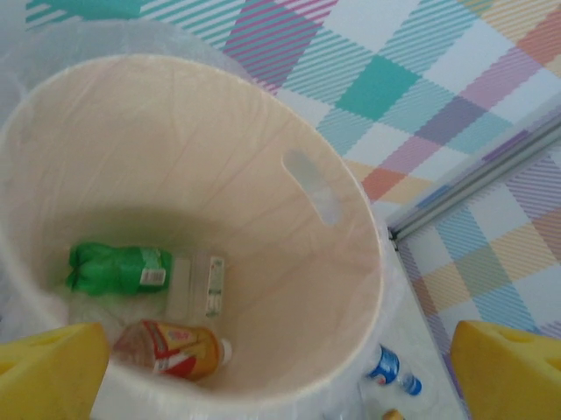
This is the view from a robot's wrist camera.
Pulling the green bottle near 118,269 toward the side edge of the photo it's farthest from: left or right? right
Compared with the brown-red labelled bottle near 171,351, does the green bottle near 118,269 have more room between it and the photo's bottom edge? yes
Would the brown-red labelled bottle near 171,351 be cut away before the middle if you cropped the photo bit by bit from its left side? yes
